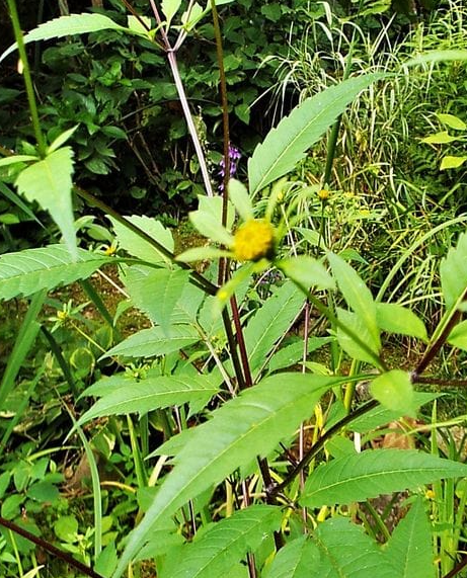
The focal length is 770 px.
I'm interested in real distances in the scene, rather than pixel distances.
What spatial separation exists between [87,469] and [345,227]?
1077 mm

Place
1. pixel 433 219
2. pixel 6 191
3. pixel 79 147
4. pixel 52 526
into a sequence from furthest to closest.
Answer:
pixel 79 147, pixel 433 219, pixel 52 526, pixel 6 191

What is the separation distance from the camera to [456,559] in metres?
1.35

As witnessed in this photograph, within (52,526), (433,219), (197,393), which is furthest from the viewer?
(433,219)

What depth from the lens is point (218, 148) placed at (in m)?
3.44

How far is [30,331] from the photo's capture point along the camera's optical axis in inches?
64.1

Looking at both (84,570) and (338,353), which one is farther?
(338,353)

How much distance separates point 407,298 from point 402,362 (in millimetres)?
180

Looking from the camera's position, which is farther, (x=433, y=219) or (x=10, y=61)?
(x=10, y=61)

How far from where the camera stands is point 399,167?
107 inches

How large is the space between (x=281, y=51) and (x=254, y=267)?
3.19m

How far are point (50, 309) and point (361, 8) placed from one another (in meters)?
1.95

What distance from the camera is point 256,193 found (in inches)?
26.6

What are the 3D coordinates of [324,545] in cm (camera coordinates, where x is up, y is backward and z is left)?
(-19, -63, -7)

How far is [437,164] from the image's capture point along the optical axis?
268 centimetres

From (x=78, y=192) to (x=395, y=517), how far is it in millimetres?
1257

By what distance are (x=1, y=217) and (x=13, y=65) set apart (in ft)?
3.49

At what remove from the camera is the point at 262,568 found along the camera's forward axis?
101cm

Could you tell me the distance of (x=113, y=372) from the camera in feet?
7.18

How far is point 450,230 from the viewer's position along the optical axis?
238cm

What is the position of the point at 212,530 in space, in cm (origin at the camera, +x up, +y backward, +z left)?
(-18, -64, 2)

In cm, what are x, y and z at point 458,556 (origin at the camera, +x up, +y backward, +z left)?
(-45, -137, -38)
